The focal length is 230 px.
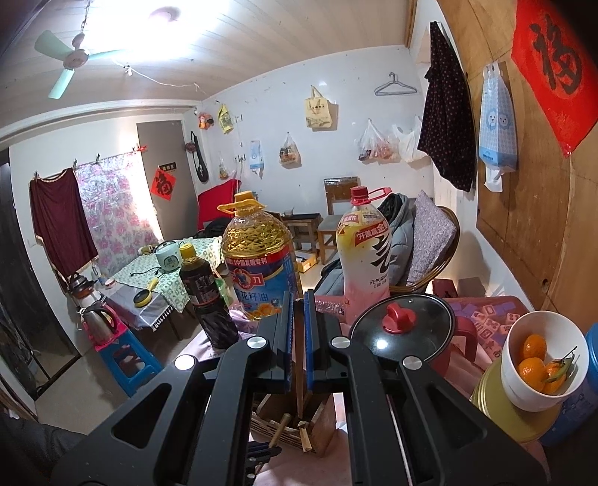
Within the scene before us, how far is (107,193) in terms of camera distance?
1713mm

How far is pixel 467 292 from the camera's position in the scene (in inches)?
38.71

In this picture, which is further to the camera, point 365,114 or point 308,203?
point 308,203

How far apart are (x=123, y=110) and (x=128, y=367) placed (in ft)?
8.223

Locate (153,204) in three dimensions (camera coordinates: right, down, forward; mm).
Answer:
(-1757, -412, 2336)

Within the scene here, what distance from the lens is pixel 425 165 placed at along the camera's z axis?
196.8cm

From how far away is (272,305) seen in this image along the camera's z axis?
50.0 cm

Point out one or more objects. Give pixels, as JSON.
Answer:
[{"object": "glass lid", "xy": [404, 333]}]

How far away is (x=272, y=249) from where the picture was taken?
0.467 meters

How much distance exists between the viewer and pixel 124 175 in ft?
6.265

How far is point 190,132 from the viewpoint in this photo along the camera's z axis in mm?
2698

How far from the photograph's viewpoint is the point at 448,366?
0.305m

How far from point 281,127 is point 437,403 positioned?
2.656m

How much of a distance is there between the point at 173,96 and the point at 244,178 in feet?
4.693

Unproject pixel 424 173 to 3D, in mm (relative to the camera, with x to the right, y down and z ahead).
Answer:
(1251, -658, 2008)

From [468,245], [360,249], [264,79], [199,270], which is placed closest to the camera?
[360,249]

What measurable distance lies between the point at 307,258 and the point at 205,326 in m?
1.975

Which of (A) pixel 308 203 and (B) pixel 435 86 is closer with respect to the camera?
(B) pixel 435 86
